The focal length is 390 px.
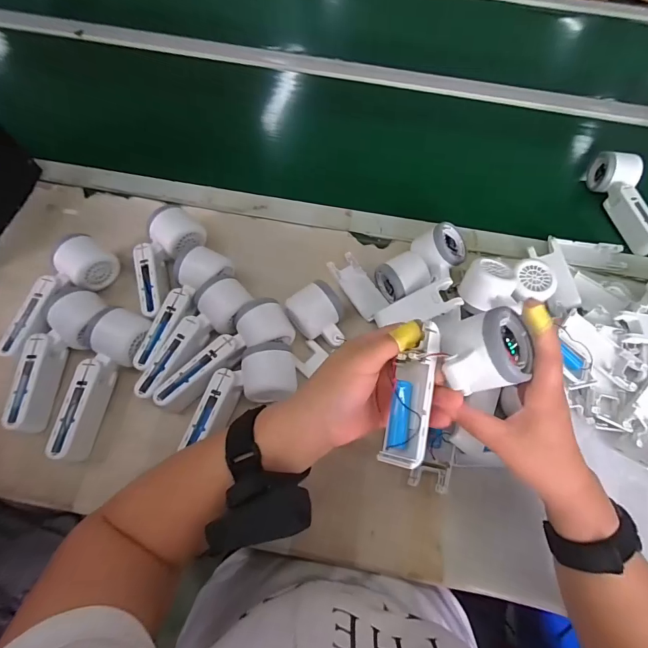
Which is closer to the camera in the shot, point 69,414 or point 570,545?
point 570,545

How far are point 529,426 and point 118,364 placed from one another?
420 millimetres

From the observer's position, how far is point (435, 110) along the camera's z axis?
0.81m

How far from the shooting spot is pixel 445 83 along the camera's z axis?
74.4 centimetres

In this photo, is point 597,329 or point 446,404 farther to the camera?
point 597,329

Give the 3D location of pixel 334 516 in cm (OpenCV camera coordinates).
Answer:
(1.3, 19.9, 40.4)

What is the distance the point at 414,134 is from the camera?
0.85 m

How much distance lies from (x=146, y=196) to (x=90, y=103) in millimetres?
461

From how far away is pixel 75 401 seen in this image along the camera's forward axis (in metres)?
0.42

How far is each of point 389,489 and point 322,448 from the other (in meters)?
0.15

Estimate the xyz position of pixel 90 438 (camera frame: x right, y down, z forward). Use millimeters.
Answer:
(-247, 122, 437)

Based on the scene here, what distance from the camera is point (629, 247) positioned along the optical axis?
524mm

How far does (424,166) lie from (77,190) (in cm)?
68.4

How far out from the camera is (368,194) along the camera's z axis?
0.62 m

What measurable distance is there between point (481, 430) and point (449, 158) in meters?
0.76

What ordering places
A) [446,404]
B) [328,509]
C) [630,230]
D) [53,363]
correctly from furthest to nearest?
[630,230]
[53,363]
[328,509]
[446,404]

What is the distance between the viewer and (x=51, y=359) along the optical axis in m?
0.45

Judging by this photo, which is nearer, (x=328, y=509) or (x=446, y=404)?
(x=446, y=404)

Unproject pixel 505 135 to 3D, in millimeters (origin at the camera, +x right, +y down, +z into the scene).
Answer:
(401, -413, 806)

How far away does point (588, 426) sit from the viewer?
1.384ft

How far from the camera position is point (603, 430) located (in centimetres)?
41.9

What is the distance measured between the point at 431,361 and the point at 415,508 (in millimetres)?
201

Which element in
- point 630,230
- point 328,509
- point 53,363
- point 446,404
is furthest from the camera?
point 630,230
